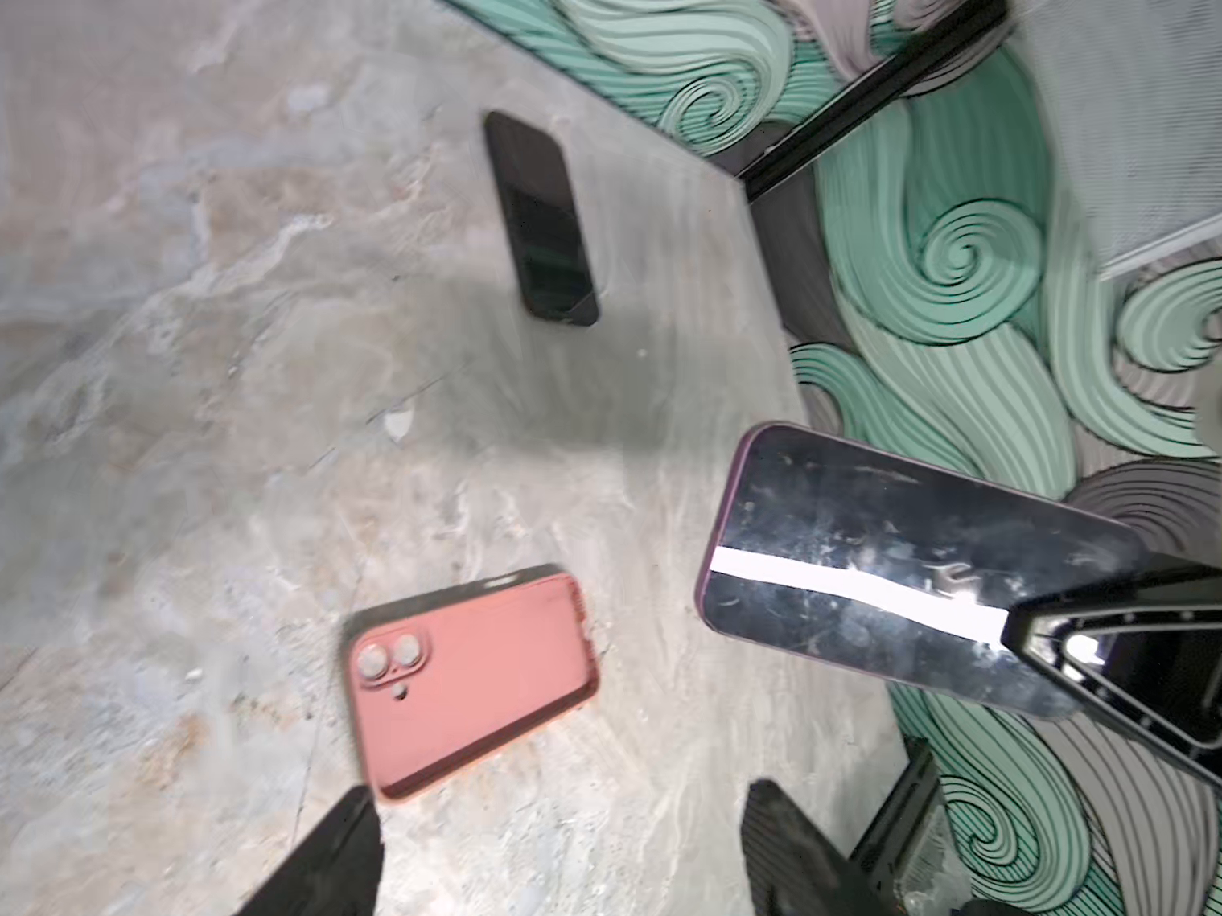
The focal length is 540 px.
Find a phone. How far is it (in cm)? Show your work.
Location: (525, 152)
Edges: (518, 119), (565, 322)
Size in pixels = sqrt((565 - 518)**2 + (322 - 119)**2) = 208 px
Actual size ~ 15.2 cm
Depth = focal length * actual size / size in pixels = 540 * 15.2 / 208 = 39.5 cm
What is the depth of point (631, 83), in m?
0.574
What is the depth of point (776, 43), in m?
0.577
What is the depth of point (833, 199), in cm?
70.9
